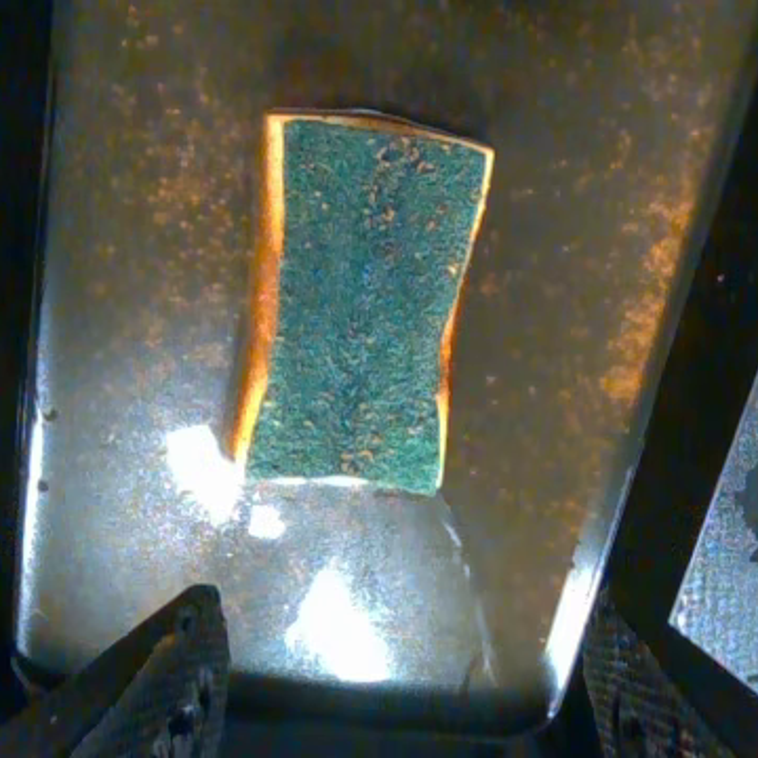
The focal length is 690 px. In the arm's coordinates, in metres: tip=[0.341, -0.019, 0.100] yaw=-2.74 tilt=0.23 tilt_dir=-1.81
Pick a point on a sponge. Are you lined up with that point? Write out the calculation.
Sponge: at (375, 182)
Spot straight below the gripper: (359, 429)
Offset right in the image ~ 0.004 m
Offset up in the image ~ 0.060 m
Image right, in the arm's axes = (cos(yaw), sin(yaw)) = (cos(-2.74), sin(-2.74)) = (-0.920, -0.391)
Image up, in the arm's axes = (-sin(yaw), cos(yaw)) = (0.391, -0.920)
Move = offset right * image right + offset up * image up = 0.004 * (-0.920, -0.391) + 0.060 * (0.391, -0.920) = (0.020, -0.057) m
Target = tip + move = (0.341, -0.019) + (0.020, -0.057) = (0.361, -0.076) m
Distance to move = sqrt(0.020**2 + (-0.057)**2) = 0.060 m
Lined up (within 0.02 m)? 0.060 >= 0.02, so no
